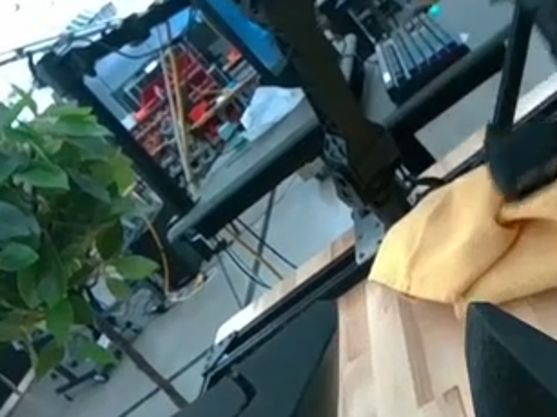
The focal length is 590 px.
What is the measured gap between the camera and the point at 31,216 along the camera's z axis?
0.206 m

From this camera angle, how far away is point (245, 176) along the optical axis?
45.16 inches

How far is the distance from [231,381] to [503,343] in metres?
0.039

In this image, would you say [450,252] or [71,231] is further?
[450,252]

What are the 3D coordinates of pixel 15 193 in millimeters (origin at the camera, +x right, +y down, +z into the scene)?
(-87, -5, 208)

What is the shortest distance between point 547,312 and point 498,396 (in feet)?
1.735

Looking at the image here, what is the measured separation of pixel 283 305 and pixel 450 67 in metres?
0.591

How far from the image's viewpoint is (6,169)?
0.210 metres

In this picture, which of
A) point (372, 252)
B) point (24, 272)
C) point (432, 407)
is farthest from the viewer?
point (372, 252)

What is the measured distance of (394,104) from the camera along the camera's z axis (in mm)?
1213

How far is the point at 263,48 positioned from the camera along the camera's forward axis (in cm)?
107.8

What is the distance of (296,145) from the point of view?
1109mm

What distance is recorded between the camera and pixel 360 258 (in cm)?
84.1

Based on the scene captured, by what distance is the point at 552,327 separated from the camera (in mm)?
533

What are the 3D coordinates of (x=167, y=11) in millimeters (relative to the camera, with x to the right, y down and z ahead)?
(-236, -428, 1329)

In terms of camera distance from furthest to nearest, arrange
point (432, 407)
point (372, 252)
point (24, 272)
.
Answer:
point (372, 252) → point (432, 407) → point (24, 272)

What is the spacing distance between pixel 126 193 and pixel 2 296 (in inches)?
2.33

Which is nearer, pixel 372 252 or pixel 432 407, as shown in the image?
pixel 432 407

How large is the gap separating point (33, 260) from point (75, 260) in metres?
0.021

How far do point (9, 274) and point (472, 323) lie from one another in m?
0.172

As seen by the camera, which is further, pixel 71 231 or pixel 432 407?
pixel 432 407

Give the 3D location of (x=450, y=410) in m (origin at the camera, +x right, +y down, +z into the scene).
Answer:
(0.165, 0.194, 0.544)

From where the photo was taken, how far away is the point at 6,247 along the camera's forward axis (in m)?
0.204
